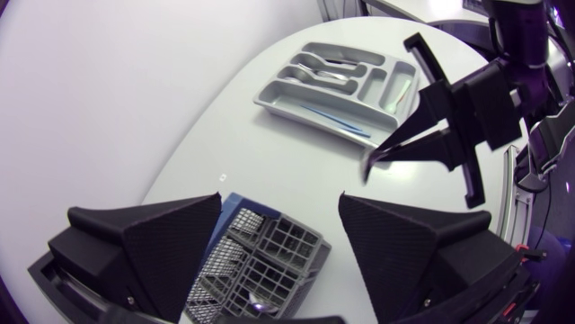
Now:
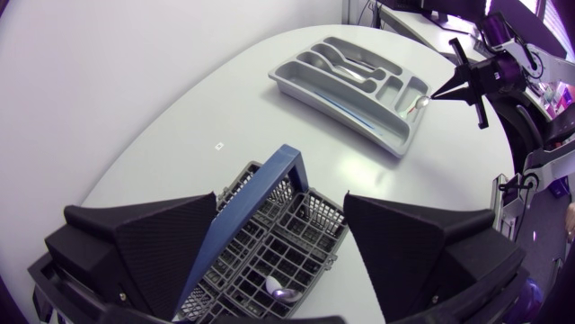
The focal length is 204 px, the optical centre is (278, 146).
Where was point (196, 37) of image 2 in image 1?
[184, 78]
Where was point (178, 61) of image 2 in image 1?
[174, 105]
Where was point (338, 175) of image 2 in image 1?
[329, 184]
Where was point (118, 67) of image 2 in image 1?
[121, 125]
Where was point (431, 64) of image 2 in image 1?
hidden
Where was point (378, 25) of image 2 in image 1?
[365, 10]
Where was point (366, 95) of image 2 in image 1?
[347, 99]
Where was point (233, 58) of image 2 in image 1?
[225, 87]
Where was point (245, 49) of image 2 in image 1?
[235, 74]
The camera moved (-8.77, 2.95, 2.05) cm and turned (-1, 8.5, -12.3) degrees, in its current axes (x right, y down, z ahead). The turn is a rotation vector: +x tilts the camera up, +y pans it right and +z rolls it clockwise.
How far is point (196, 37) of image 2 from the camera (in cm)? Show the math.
Match in image 1: (184, 78)
Lens distortion: too large to triangulate
Depth ~ 52.2 cm
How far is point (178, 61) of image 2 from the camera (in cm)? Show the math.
Match in image 1: (174, 105)
Lens distortion: too large to triangulate
Depth ~ 51.8 cm
